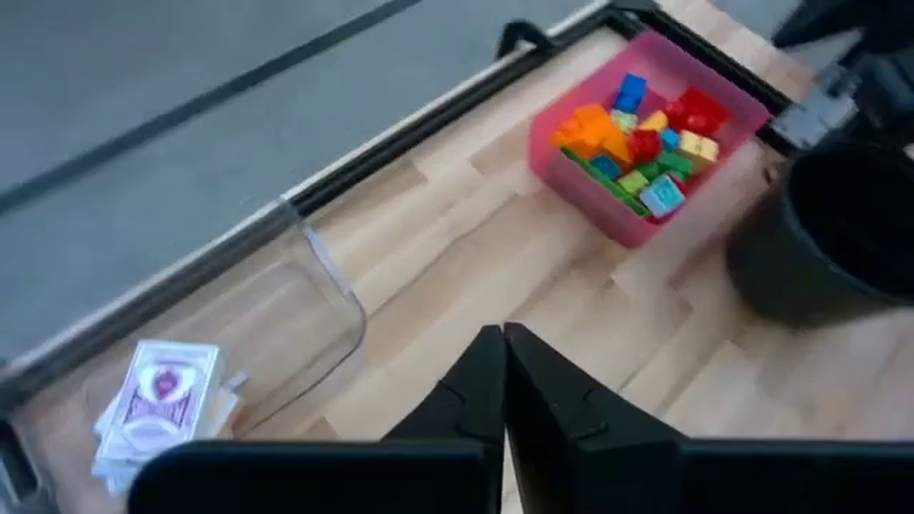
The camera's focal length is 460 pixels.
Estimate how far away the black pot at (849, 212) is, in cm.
46.3
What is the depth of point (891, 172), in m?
0.456
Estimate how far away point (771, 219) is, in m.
0.433
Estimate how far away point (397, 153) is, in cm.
55.4
